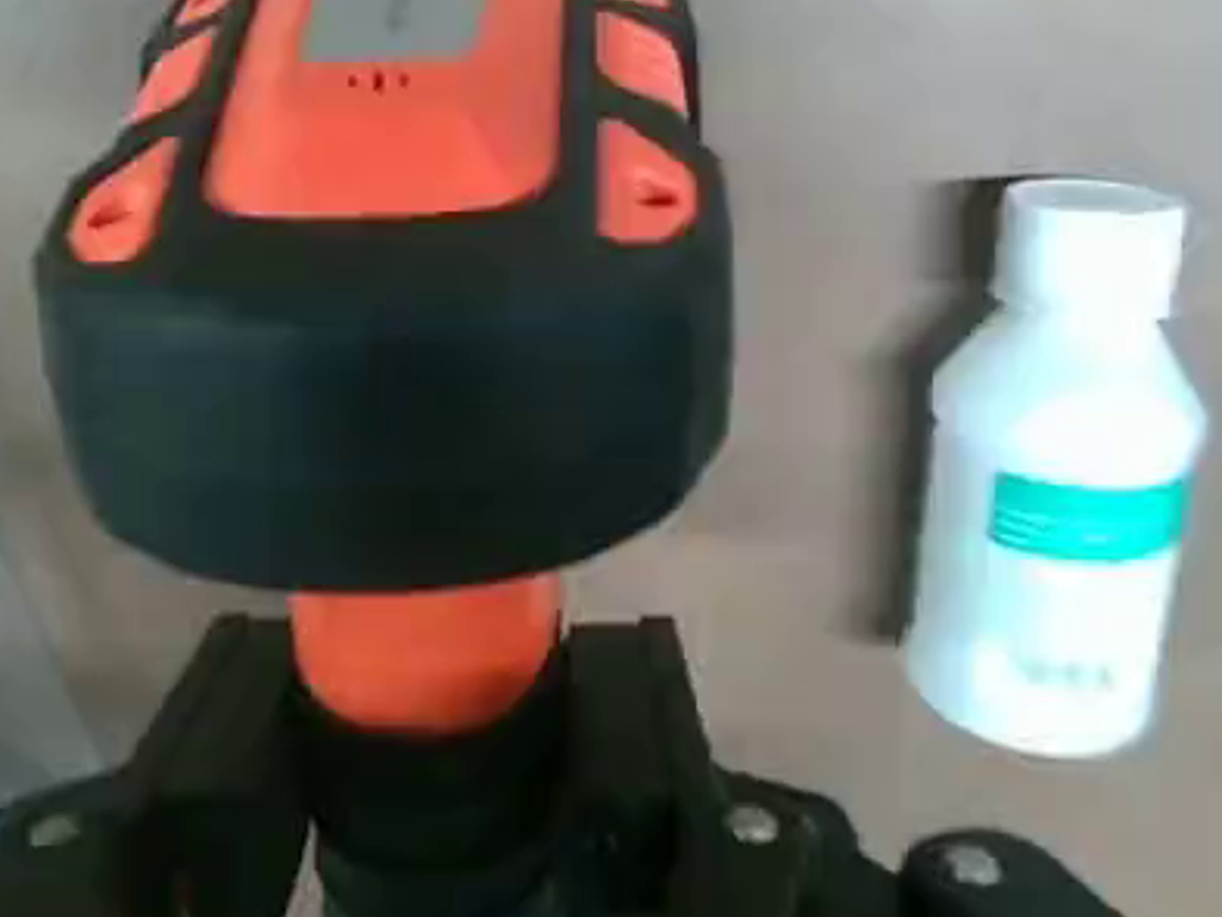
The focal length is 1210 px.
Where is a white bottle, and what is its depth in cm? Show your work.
Location: (1064, 408)
Edges: (1033, 754), (1093, 182)
Apparent span = sqrt((1093 - 1033)**2 + (754 - 182)**2) = 575 px
Actual span ~ 10.4 cm
Distance = focal length * actual span / apparent span = 1210 * 10.4 / 575 = 21.9 cm
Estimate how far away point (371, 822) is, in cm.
11.9
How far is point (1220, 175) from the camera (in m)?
0.228
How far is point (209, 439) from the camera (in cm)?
8.5
